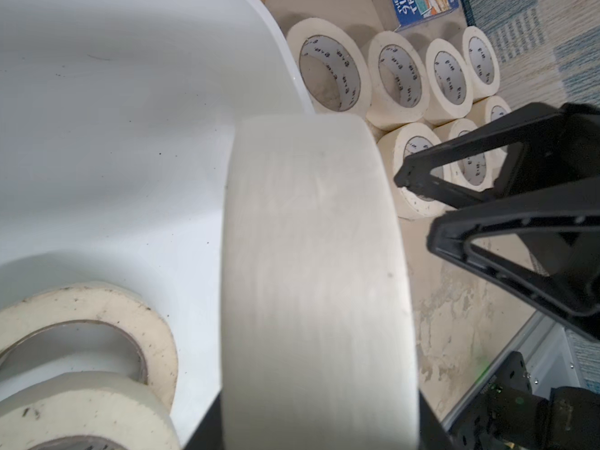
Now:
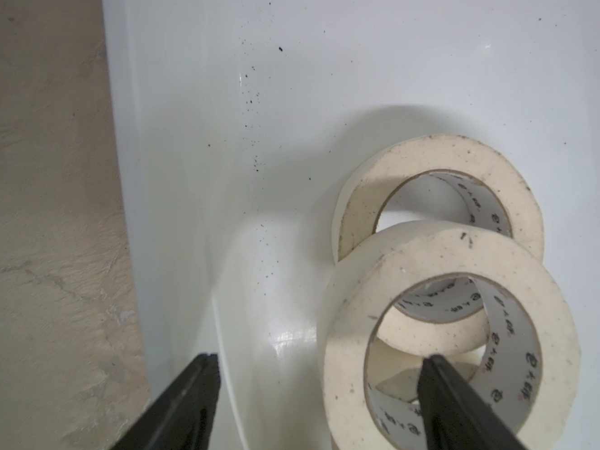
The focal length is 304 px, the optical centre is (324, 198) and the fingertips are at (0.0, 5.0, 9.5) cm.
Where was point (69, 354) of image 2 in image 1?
out of view
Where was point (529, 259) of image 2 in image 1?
[110, 396]
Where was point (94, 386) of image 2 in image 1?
out of view
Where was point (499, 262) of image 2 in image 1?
[76, 415]
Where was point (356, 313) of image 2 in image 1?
out of view
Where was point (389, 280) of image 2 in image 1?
out of view
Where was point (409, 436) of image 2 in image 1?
out of view
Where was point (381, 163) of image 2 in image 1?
out of view
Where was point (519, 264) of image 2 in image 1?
[100, 406]
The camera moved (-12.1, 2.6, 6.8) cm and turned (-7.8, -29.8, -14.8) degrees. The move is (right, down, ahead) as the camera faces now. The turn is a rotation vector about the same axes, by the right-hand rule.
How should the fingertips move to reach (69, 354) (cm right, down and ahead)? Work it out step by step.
In image 1: out of view, so can't triangulate
Estimated depth ≈ 18.9 cm
Right of the camera ≈ -15.8 cm
Down from the camera ≈ 9.1 cm
Offset = (right, down, depth) - fingertips = (-15.8, 9.1, 18.9) - (0.0, 5.0, 9.5) = (-15.8, 4.1, 9.4) cm
Is that point where the fingertips would close? no
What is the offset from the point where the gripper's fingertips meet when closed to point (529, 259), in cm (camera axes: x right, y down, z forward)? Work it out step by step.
In image 1: (110, 396)
Lens distortion: small
Without the rotation = (110, 396) rotated by (7.8, 29.8, 14.8) degrees = (274, 282)
Shift in x = 274 - 529 = -255 px
Pixels from centre = 274 - 324 = -50 px
Depth = (focal length × move right - pixels from centre × move ahead) / shift = (304 × (-12.1) - (-50) × 6.8) / (-255) = (-3678.4 - (-340)) / (-255) = -3338.4 / (-255) = 13.1 cm
Right of the camera = (x - centre x) × depth / focal length = (529 - 324) × 13.1 / 304 = 8.8 cm
Down from the camera = (y - centre y) × depth / focal length = (259 - 198) × 13.1 / 304 = 2.6 cm
Offset = (right, down, depth) - fingertips = (8.8, 2.6, 13.1) - (0.0, 5.0, 9.5) = (8.8, -2.4, 3.6) cm
Is that point where the fingertips would close? no
